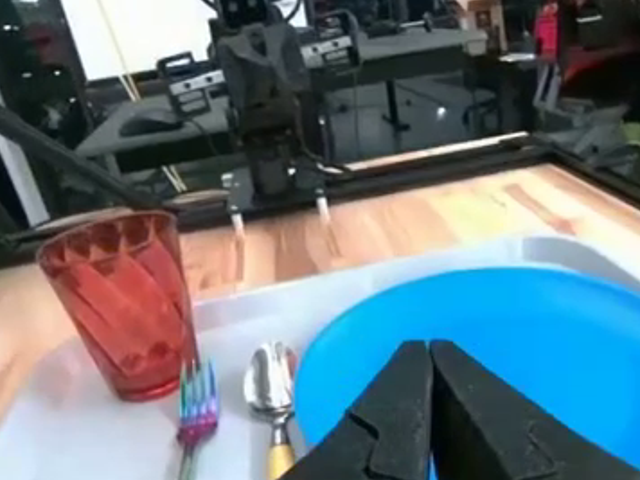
Q: Is the fork located at 196,378 lost if only the right half of the frame is kept?
A: Yes.
Q: If this photo were flipped top to bottom, would the spoon located at 268,380 appear to the left or right of the cup located at 108,261?
A: Right.
Q: Using top-left origin pixel coordinates, which of the fork located at 196,378 or the cup located at 108,261 has the minimum vertical coordinate?
A: The cup.
Q: If a robot correctly reported which side of the cup located at 108,261 the spoon located at 268,380 is on, what did it report, left or right?
A: Right.
Q: Of two statements, 'the fork located at 196,378 is left of the centre' and 'the fork located at 196,378 is right of the centre', which is true, the second or the first?
A: The first.
Q: Which of the cup located at 108,261 or the spoon located at 268,380 would a wiper moving downward from the image's top border reach sooner?
A: The cup.
